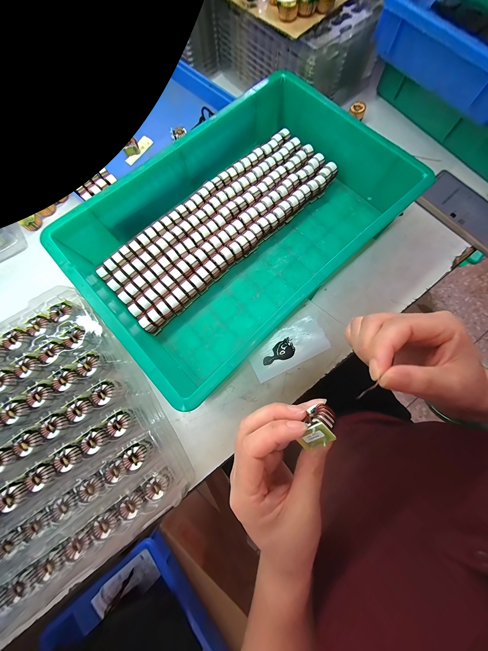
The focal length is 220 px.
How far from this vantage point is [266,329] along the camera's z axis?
0.316 m

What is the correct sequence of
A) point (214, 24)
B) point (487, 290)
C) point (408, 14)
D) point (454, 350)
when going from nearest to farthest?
point (454, 350) < point (408, 14) < point (214, 24) < point (487, 290)

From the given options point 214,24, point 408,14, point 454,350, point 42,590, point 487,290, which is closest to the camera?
point 454,350

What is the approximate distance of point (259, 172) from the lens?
1.151 feet

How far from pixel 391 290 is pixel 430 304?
1.061m

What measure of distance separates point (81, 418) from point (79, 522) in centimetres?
10.8

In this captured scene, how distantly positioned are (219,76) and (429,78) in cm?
38.7

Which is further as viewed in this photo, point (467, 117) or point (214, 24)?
point (214, 24)

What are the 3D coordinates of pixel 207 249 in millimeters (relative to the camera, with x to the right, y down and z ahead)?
(-54, -112, 318)

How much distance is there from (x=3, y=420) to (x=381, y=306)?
513mm

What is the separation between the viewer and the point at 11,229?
347mm

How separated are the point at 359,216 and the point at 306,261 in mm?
126

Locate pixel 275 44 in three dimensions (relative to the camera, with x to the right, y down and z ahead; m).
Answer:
(0.050, -0.453, 0.347)

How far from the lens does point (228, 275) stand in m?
0.335

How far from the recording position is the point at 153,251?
0.319m

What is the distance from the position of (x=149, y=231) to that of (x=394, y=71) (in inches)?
20.02

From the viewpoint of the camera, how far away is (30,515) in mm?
236

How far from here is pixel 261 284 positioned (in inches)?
13.03

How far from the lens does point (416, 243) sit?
352mm

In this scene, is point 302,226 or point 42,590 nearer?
point 42,590

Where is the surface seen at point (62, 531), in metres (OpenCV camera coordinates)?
(-0.195, 0.222, 0.232)

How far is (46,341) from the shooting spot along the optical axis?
27.1 centimetres

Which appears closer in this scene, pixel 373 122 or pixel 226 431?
pixel 226 431
